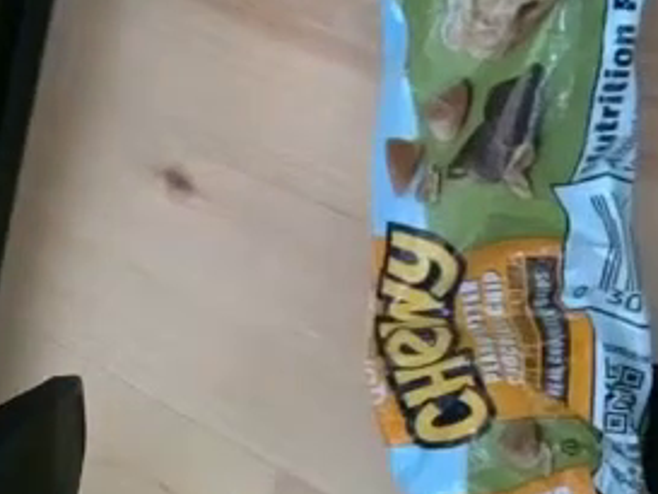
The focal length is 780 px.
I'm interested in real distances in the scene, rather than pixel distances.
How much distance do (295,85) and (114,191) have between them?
0.046 m

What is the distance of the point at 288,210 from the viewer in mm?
139

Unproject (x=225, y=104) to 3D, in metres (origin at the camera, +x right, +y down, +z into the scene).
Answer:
(-0.019, -0.026, 0.141)

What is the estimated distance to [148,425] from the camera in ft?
0.525

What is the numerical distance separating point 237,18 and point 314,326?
0.185 ft

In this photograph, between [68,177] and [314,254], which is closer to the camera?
[314,254]

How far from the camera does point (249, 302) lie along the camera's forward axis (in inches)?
5.71

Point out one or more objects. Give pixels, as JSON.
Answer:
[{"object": "green-and-orange Chewy bar", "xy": [519, 251]}]

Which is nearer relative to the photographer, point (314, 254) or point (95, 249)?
point (314, 254)

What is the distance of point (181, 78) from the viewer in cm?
14.4

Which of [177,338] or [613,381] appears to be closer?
[613,381]

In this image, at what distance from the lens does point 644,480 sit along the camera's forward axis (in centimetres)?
10.7

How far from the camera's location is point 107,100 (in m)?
0.152

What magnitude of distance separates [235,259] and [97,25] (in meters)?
0.054

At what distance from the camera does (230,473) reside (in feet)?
0.501

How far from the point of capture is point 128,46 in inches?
5.84

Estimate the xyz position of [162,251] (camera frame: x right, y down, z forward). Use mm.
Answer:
(-33, 1, 152)

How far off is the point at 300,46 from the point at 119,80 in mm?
40
